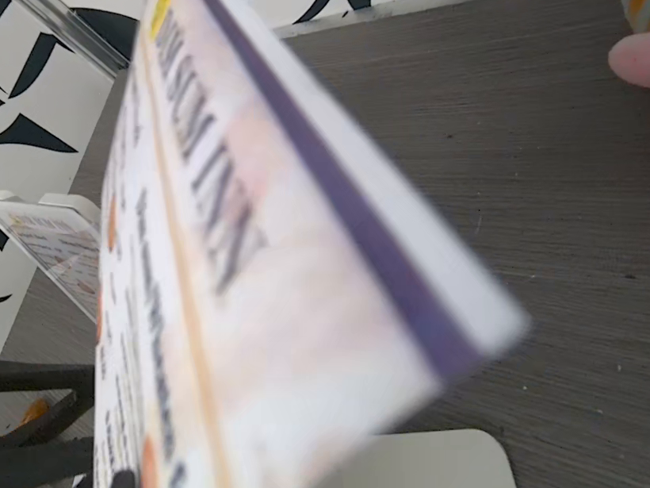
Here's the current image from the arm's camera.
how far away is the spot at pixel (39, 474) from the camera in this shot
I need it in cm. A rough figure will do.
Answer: Close to 18 cm.
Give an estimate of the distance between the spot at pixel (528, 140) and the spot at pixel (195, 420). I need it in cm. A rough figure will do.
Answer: It's about 38 cm.
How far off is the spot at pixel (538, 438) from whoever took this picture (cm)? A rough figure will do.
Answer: The camera is 34 cm from the spot at pixel (538, 438).
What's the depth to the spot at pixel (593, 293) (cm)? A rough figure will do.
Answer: Around 36 cm.
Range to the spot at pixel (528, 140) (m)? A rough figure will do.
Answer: About 0.41 m from the camera.
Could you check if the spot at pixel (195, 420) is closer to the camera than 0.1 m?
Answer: yep
